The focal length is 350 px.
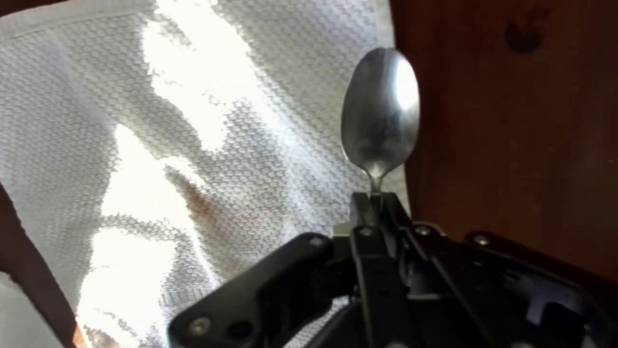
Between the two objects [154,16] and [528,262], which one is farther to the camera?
[154,16]

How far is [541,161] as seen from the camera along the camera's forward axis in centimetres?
20.4

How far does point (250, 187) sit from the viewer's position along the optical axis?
0.774 feet

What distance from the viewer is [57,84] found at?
224 millimetres

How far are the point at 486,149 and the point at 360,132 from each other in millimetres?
98

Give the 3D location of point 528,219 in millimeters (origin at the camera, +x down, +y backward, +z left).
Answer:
(27, -221, -136)

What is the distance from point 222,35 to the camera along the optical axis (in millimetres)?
195

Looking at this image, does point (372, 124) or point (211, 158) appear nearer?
point (372, 124)

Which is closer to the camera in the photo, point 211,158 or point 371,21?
point 371,21

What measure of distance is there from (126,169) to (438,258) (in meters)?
0.22

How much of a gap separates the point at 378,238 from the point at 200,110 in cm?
14.6

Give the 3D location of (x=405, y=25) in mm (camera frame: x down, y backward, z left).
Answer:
(-79, -185, -49)

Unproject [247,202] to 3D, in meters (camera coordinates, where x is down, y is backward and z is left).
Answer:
(0.018, -0.243, 0.044)

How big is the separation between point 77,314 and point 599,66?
16.65 inches

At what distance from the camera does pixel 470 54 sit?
0.19 m

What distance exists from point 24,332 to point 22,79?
26.0 centimetres

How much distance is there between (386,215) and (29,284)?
332mm

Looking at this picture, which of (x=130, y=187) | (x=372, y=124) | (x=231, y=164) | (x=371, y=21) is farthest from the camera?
(x=130, y=187)

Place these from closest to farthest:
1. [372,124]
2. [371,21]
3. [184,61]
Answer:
[372,124], [371,21], [184,61]

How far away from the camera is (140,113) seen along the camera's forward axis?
0.23 metres

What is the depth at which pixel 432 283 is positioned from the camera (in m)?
0.10

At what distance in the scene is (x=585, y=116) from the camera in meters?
0.19

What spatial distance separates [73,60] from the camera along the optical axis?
21.5 centimetres
